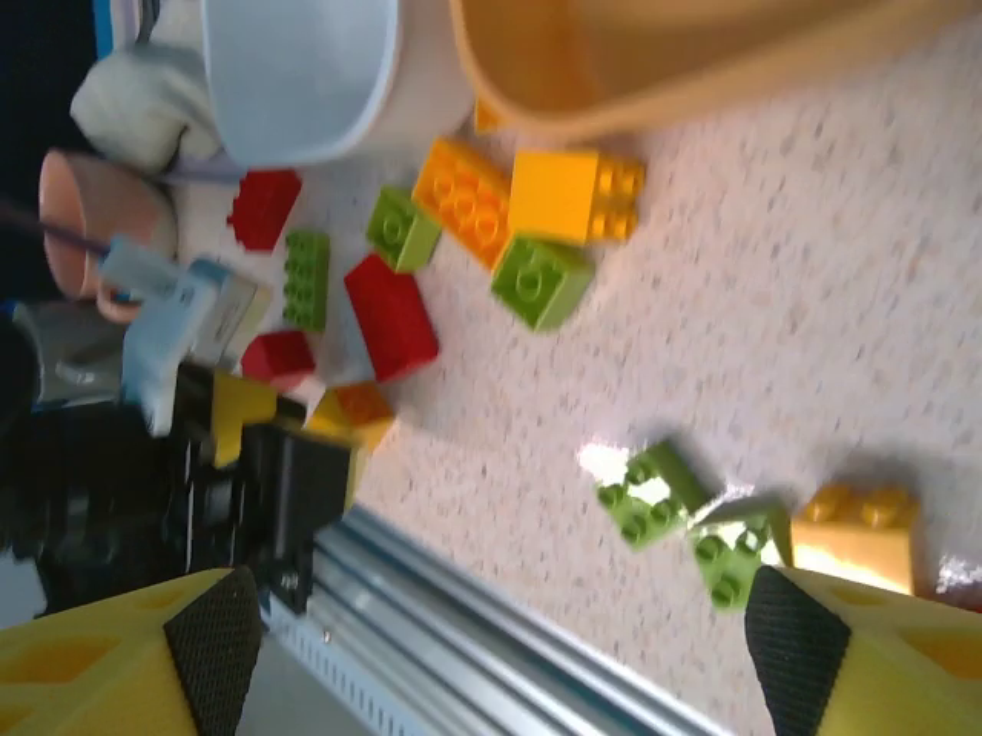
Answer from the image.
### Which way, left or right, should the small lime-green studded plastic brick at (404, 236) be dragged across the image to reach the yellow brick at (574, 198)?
right

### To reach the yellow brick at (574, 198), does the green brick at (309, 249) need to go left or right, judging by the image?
right

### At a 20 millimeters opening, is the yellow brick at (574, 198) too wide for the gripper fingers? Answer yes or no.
yes

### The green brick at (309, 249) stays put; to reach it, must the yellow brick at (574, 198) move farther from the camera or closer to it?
farther

